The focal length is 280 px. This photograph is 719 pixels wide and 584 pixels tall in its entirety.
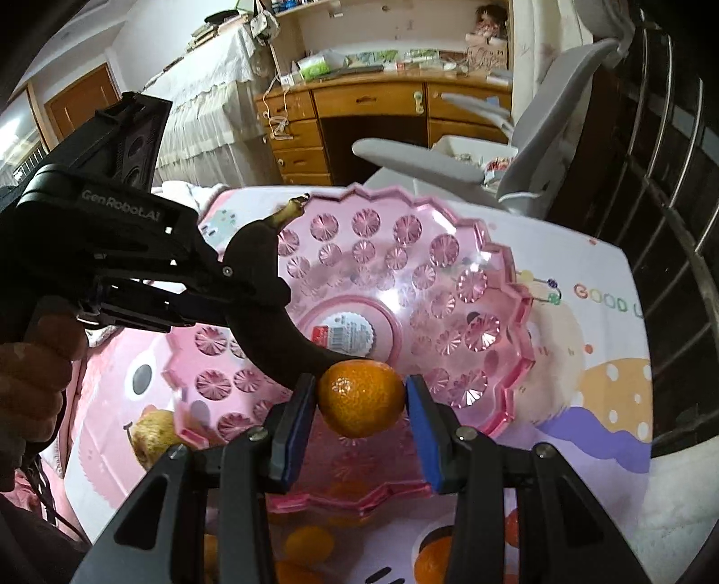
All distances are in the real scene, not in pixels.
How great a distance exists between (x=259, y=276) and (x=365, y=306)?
0.131 meters

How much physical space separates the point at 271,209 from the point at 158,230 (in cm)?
35.2

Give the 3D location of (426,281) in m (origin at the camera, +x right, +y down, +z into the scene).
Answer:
(0.058, -0.024, 0.237)

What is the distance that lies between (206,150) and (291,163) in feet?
1.806

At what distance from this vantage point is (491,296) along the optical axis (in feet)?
0.601

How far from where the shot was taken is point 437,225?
231 mm

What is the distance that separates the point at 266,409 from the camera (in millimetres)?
190

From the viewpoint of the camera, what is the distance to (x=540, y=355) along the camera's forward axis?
0.202 metres

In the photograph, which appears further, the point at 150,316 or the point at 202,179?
the point at 202,179

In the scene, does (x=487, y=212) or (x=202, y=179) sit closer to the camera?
(x=487, y=212)

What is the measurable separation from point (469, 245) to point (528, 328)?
0.096 meters

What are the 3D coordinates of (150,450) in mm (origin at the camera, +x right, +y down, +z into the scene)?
(-161, 108, 144)

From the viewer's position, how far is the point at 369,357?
0.227 m

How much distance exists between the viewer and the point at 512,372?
0.135 m

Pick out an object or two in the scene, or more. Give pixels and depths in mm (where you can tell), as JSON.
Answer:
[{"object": "orange", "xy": [361, 399], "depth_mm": 109}, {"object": "yellowish pear", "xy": [150, 433], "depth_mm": 151}, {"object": "pink cut-glass fruit bowl", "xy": [494, 314]}, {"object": "wooden desk", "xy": [359, 112], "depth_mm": 932}, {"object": "grey office chair", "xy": [516, 148]}]

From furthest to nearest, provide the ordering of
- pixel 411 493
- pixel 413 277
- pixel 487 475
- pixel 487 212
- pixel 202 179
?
pixel 202 179, pixel 487 212, pixel 413 277, pixel 411 493, pixel 487 475

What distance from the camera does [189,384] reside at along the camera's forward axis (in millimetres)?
170

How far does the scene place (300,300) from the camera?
267 millimetres
